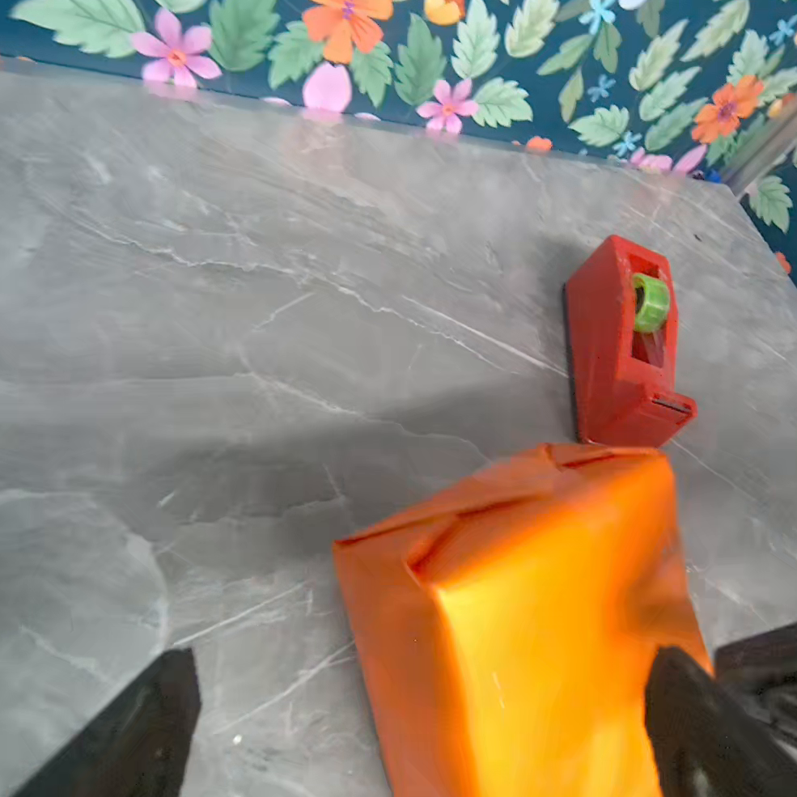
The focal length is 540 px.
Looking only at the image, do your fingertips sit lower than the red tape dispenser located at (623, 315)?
yes
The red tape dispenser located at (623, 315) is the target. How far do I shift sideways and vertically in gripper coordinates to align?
14.7 cm to the right, 5.6 cm down
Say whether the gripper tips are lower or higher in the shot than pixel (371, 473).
lower
